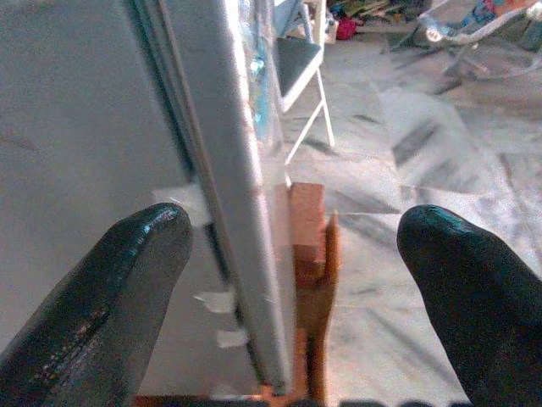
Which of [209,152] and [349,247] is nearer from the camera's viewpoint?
[209,152]

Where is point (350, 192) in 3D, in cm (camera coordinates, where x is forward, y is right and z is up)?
(116.5, 25.9, 3.6)

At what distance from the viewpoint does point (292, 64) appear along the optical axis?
98.2cm

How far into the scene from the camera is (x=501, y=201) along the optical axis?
3.600 ft

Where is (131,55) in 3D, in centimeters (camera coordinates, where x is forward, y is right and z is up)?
(15.8, -6.5, 6.8)

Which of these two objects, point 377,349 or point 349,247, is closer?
point 377,349

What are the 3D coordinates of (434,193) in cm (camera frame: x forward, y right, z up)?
(113.9, 53.2, 3.0)

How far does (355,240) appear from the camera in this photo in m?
1.021

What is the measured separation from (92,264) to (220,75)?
12.5cm

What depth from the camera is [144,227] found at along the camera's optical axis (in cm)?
7.8

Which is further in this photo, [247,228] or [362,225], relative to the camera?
[362,225]

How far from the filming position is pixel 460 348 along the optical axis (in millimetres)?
74

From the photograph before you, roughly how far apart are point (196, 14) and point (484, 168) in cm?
132.3

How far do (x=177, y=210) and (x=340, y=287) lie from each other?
874 millimetres

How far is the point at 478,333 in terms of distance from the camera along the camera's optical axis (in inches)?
2.67

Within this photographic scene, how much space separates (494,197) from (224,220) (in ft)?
3.745

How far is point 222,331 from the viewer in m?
0.370

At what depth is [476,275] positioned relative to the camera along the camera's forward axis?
69 millimetres

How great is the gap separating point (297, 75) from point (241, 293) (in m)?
0.762

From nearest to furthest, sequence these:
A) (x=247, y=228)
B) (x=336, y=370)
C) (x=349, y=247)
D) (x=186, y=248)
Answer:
(x=186, y=248)
(x=247, y=228)
(x=336, y=370)
(x=349, y=247)

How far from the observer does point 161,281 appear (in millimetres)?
83

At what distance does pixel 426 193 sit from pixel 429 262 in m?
1.154

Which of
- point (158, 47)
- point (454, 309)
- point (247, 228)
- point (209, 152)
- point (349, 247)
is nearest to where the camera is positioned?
point (454, 309)
